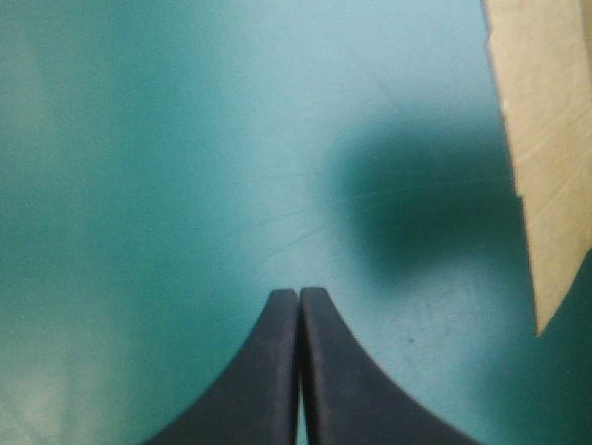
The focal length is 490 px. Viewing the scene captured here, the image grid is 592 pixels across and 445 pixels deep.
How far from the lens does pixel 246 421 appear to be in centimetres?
6.9

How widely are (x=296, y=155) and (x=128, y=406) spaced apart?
0.180 m

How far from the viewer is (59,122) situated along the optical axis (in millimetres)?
314

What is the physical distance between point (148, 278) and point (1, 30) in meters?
0.190

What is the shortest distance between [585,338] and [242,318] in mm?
216

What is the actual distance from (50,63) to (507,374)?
34.9 cm

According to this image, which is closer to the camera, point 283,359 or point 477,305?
point 283,359

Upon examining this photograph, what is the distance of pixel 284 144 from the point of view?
12.76 inches

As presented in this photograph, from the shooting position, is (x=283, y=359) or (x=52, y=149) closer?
(x=283, y=359)

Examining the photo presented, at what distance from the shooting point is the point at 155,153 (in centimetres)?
31.6

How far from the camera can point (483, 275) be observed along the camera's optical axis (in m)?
0.323

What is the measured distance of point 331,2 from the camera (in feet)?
1.119

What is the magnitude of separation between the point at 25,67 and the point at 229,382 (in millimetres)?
315

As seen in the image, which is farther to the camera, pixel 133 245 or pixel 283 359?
pixel 133 245

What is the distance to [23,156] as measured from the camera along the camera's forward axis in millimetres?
309

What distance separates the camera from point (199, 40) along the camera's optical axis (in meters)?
0.330

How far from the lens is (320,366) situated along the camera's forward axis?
0.276ft

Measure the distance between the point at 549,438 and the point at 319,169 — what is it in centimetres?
21.5

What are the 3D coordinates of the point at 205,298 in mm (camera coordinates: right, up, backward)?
(-55, -46, -306)

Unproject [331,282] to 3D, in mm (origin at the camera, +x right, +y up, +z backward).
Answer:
(22, -38, -314)

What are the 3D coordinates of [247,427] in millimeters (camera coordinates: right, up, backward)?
(-6, -27, -67)
